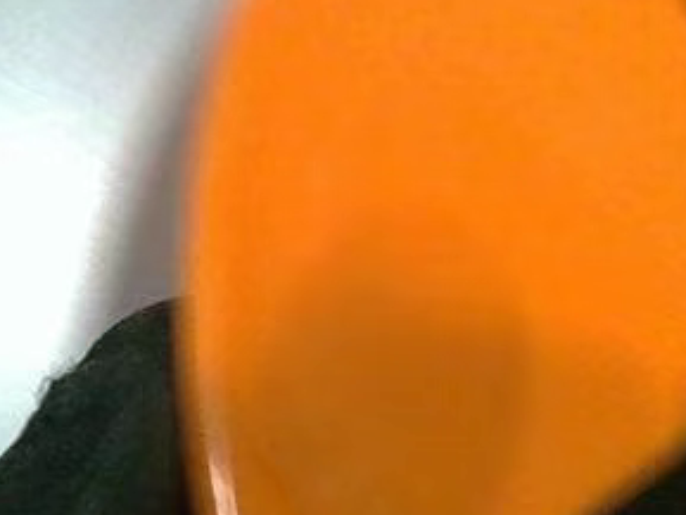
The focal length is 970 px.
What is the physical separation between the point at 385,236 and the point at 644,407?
0.045 meters

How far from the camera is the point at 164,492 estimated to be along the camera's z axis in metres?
0.072

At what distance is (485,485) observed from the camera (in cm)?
10.7

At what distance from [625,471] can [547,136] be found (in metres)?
0.047

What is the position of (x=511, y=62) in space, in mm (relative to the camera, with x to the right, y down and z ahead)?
(24, -27, 134)

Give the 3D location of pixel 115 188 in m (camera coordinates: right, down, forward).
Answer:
(-0.025, -0.008, 0.112)

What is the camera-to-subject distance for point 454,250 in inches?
4.53

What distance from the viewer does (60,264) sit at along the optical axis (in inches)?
4.22

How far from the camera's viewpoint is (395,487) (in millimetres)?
98

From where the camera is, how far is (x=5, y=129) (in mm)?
110

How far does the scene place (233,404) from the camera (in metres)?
0.080

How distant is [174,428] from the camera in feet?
0.244

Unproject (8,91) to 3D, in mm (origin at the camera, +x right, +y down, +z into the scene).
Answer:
(-37, -18, 111)

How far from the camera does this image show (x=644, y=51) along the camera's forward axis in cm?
16.1

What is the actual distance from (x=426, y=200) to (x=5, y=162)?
0.152 feet
